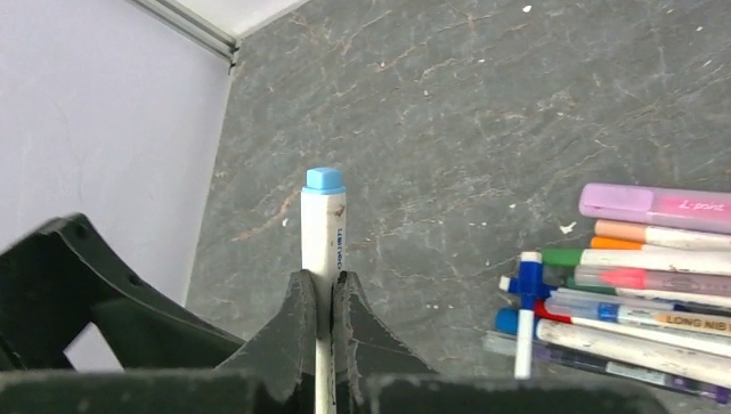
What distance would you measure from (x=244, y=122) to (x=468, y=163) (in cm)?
37.9

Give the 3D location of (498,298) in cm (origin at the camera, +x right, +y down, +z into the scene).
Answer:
(9.9, 6.9, 37.3)

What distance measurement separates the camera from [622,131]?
354mm

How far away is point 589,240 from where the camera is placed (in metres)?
0.345

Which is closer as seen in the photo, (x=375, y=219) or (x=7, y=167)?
(x=375, y=219)

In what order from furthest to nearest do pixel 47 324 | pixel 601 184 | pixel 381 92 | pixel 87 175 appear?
1. pixel 87 175
2. pixel 381 92
3. pixel 601 184
4. pixel 47 324

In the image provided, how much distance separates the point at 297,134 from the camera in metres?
0.602

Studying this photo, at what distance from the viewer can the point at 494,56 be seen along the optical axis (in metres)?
0.445

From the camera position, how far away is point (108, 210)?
66.3 centimetres

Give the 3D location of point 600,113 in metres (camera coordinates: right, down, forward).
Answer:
(0.169, -0.067, 0.368)

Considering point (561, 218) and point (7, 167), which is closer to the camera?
point (561, 218)

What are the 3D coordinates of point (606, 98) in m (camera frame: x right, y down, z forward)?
(0.173, -0.078, 0.369)

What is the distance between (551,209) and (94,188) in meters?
0.581

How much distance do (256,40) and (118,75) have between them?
20.6cm

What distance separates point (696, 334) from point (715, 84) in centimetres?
15.9

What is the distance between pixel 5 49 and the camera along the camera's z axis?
0.585 metres

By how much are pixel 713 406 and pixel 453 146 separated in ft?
0.851

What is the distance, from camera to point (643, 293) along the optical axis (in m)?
0.301

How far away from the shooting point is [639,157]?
0.341m

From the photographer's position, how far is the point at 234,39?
0.819 meters

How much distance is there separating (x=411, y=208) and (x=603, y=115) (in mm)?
169

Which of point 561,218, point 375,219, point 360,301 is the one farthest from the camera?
point 375,219

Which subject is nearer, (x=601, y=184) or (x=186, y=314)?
(x=186, y=314)
